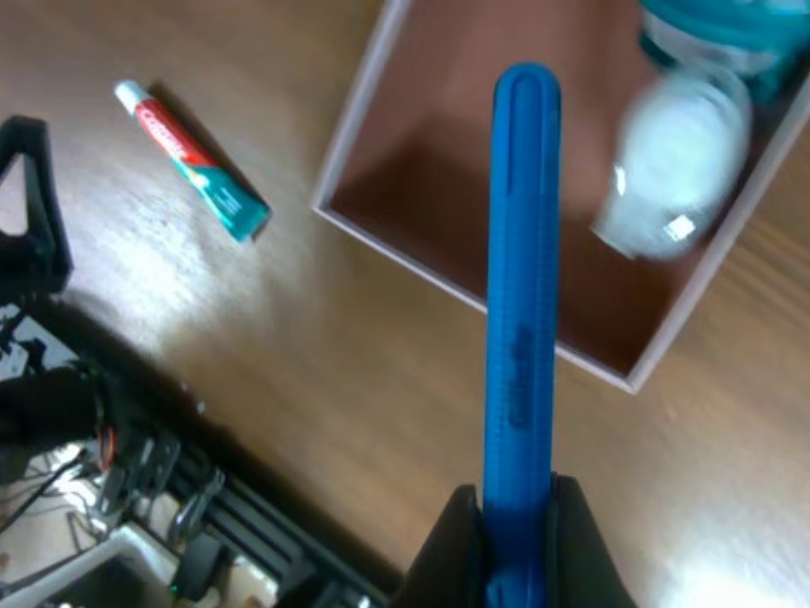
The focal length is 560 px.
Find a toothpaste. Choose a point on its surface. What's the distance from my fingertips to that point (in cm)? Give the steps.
Where the fingertips would meet: pixel (488, 516), depth ≈ 9.5 cm
Toothpaste: pixel (243, 213), depth ≈ 41.2 cm
Forward = object depth - fingertip depth = 41.2 - 9.5 = 31.7 cm
Right of the fingertips ≈ -18.1 cm
Down from the fingertips ≈ -10.6 cm
Distance = √(forward² + right² + down²) = √(31.7² + (-18.1)² + (-10.6)²) = 38.0 cm
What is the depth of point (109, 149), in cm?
44.9
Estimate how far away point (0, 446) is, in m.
0.37
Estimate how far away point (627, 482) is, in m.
0.37
